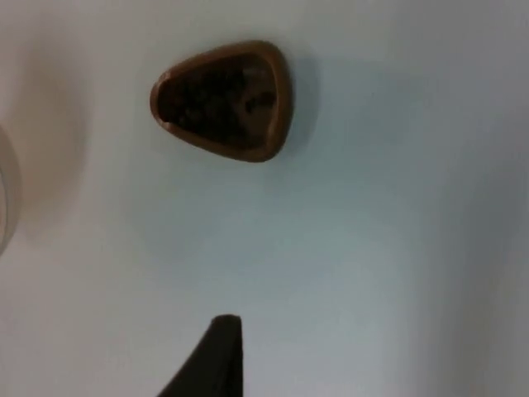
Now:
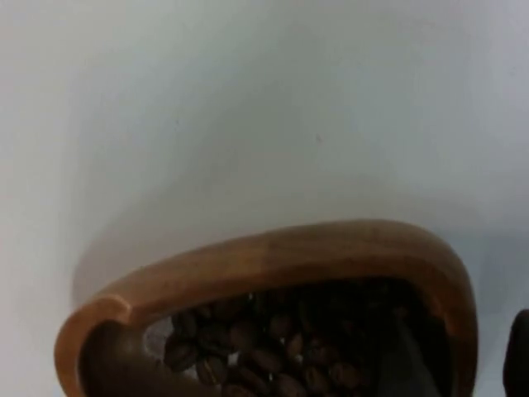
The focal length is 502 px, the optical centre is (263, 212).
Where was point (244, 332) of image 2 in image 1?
[242, 93]
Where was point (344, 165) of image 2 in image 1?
[282, 28]
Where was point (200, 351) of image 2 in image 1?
[226, 102]
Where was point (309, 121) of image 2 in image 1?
[268, 12]
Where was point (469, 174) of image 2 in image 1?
[330, 29]
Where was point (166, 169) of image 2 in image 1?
[216, 33]
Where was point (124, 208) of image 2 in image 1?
[201, 48]
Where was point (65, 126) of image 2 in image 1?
[183, 18]
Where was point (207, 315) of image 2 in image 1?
[229, 87]
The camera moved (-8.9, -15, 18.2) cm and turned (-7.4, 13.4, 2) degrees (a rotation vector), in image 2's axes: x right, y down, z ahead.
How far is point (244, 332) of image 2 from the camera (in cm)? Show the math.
Match in image 1: (242, 93)
Lens distortion: small
Corrected for the turn = (242, 93) rotated by (7.4, -13.4, -2) degrees = (112, 18)
Shift in y = 18 - 332 = -314 px
Pixels from centre = 18 - 212 = -194 px
Depth = (focal length * move down - pixels from centre * move ahead) / shift = (502 * (-15) - (-194) * 18.2) / (-314) = (-7530 - (-3530.8)) / (-314) = -3999.2 / (-314) = 12.7 cm
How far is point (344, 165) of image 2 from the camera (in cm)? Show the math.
Match in image 1: (282, 28)
Lens distortion: small
Corrected for the turn = (282, 28) rotated by (7.4, -13.4, -2) degrees = (152, -53)
Shift in y = -53 - 165 = -218 px
Pixels from centre = -53 - 212 = -265 px
Depth = (focal length * move down - pixels from centre * move ahead) / shift = (502 * (-15) - (-265) * 18.2) / (-218) = (-7530 - (-4823)) / (-218) = -2707 / (-218) = 12.4 cm
